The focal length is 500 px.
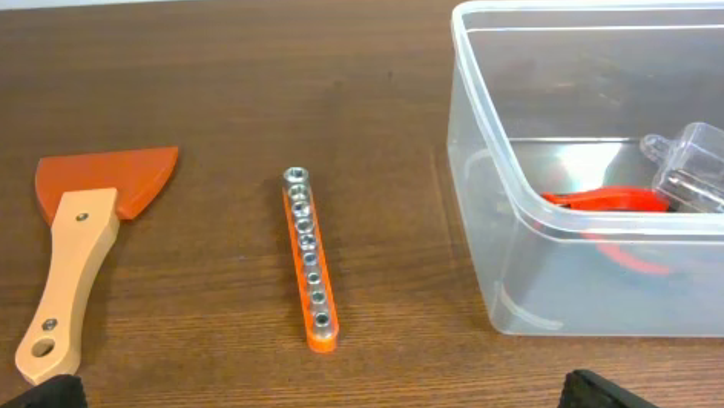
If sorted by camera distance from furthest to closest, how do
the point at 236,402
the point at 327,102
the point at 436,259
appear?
the point at 327,102, the point at 436,259, the point at 236,402

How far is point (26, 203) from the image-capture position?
1.034 ft

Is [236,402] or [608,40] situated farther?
[608,40]

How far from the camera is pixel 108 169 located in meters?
0.327

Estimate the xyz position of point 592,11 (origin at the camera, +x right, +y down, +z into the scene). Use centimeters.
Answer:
(13.3, -11.1, 30.1)

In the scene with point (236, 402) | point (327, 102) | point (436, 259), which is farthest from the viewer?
point (327, 102)

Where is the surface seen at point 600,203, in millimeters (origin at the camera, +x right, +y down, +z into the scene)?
(143, 0, 310)

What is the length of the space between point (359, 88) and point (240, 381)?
10.75 inches

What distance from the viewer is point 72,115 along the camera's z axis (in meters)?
0.389

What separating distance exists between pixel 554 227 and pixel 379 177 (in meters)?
0.169

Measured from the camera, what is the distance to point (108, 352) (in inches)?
9.48

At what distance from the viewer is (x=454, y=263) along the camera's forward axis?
293mm

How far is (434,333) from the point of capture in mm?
258

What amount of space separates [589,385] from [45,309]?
0.252 meters

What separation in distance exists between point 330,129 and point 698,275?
0.829 ft

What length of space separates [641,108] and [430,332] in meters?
0.219

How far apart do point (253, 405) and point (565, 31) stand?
27.2 centimetres

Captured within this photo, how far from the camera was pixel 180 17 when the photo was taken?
523 mm

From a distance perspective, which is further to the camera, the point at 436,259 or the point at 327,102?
the point at 327,102

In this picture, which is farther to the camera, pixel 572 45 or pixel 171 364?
pixel 572 45

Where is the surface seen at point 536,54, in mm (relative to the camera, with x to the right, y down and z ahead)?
(105, -91, 315)

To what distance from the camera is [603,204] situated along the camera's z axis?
310 mm

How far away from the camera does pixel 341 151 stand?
36.6cm
